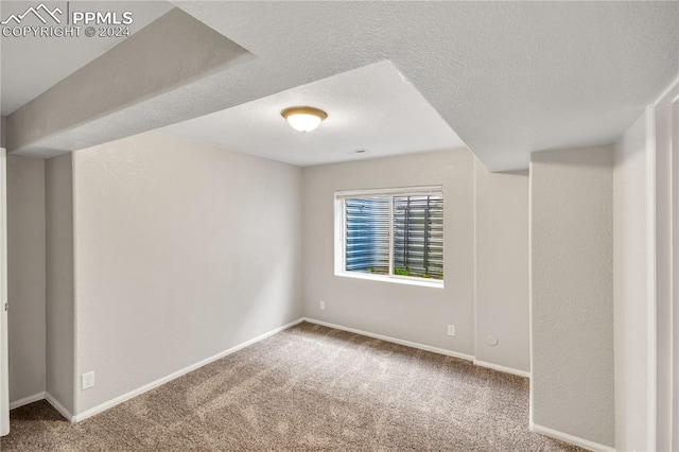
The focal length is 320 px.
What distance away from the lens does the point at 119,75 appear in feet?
4.81

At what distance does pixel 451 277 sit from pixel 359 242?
146 cm

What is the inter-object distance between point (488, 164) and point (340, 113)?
1.45 metres

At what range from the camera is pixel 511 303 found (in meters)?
3.21

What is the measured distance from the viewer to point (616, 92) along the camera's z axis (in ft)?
3.88

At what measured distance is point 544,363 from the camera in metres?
2.19

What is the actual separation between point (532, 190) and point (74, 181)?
3.38 m

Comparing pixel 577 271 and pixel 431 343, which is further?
pixel 431 343

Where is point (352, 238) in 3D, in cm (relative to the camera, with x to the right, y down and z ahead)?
(19, 18, 464)

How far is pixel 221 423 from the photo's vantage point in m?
2.37

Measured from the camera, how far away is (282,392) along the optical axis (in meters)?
2.82

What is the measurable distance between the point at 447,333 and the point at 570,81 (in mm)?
3122

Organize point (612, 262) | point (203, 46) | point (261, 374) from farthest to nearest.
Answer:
point (261, 374), point (612, 262), point (203, 46)

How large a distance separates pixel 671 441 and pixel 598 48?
1444 mm

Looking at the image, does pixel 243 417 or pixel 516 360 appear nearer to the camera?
pixel 243 417

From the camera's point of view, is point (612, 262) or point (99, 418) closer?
point (612, 262)

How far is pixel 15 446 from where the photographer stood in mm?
2135

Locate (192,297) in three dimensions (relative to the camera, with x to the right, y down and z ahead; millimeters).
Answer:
(-1507, 734, 3242)

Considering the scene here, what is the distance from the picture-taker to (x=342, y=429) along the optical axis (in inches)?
91.8

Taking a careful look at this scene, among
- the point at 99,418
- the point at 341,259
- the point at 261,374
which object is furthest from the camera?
the point at 341,259

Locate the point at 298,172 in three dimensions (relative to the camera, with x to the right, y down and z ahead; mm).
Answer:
(-605, -794, 4684)

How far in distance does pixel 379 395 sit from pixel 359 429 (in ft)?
1.62

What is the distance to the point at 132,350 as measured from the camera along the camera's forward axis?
108 inches
